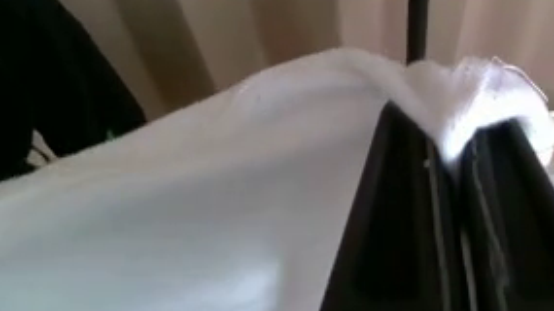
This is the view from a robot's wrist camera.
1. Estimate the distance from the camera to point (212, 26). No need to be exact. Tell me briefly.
Roughly 0.83 m from the viewpoint.
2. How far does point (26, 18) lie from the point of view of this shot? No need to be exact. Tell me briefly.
Roughly 0.59 m from the viewpoint.
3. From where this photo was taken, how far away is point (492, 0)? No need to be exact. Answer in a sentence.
That's 0.90 m.
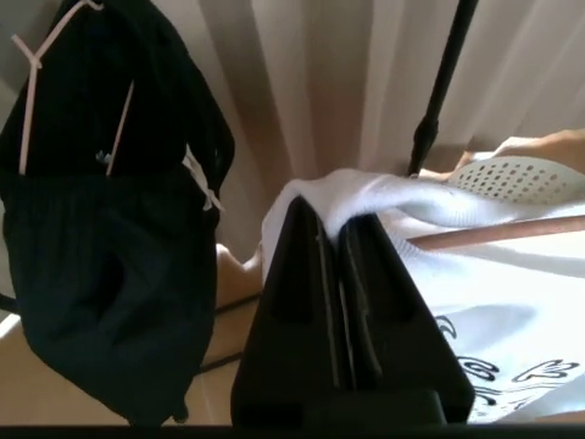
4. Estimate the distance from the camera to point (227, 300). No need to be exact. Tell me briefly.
Roughly 1.38 m from the viewpoint.
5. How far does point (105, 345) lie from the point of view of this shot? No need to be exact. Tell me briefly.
Roughly 0.38 m from the viewpoint.
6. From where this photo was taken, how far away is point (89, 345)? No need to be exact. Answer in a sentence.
That's 0.36 m.
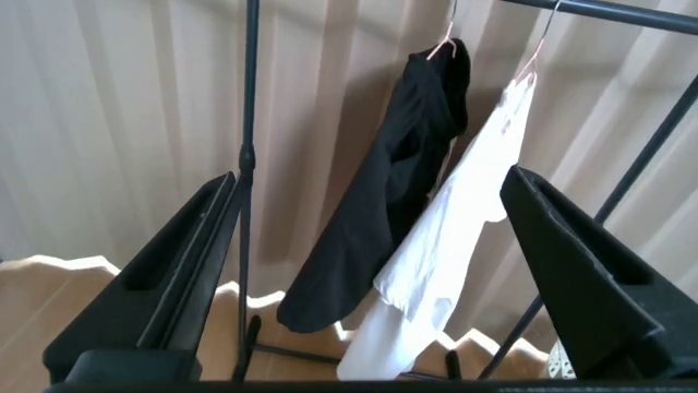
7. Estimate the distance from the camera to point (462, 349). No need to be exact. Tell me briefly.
Roughly 1.38 m from the viewpoint.
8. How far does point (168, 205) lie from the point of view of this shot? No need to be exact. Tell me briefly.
Roughly 0.94 m from the viewpoint.
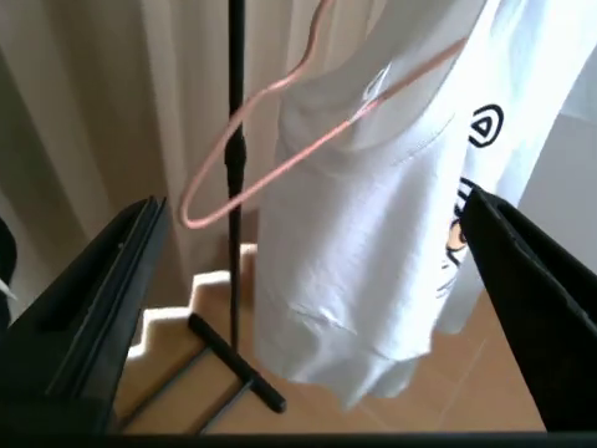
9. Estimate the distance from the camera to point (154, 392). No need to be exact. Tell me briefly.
Roughly 1.15 m from the viewpoint.
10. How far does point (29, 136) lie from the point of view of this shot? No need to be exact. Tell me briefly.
Roughly 0.60 m from the viewpoint.
